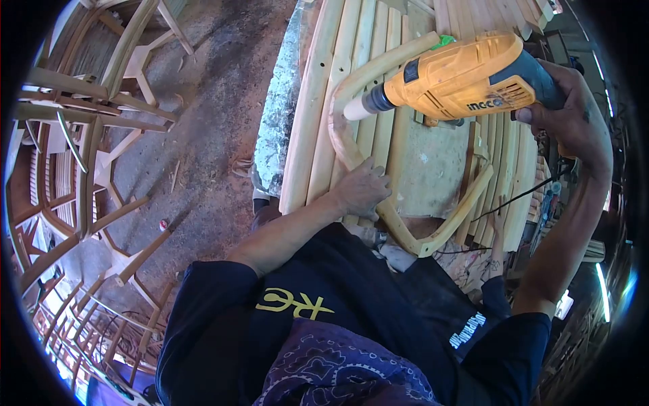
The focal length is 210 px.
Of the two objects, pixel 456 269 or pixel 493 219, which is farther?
pixel 456 269

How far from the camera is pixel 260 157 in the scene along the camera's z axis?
494 mm

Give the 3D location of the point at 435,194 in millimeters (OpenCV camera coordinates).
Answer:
(415, -2, 679)

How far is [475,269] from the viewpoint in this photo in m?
2.025

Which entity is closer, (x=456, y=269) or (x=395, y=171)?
(x=395, y=171)

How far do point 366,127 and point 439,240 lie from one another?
0.404 m

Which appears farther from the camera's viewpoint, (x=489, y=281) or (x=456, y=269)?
(x=456, y=269)

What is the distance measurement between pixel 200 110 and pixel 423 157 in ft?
3.970

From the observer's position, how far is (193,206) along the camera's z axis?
1.135 m

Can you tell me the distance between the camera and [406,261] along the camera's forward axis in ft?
3.598

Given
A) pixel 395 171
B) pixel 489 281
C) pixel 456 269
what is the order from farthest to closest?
pixel 456 269 → pixel 489 281 → pixel 395 171

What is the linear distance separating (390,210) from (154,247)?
4.020ft

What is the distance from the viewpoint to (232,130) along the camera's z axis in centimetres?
112.0

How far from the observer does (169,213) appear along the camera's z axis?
1093 millimetres

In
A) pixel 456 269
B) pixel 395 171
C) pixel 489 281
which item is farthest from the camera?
pixel 456 269

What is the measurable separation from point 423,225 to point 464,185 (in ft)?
3.868

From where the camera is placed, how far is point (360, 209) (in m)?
0.417

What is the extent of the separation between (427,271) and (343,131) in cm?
89.3

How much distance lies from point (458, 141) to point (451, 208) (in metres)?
0.272

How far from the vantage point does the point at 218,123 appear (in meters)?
1.082

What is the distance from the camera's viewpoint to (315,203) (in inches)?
15.61

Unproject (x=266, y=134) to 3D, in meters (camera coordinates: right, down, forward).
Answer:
(-0.134, -0.150, 0.487)

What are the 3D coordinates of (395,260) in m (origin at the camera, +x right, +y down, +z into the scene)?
(0.451, 0.401, 1.169)
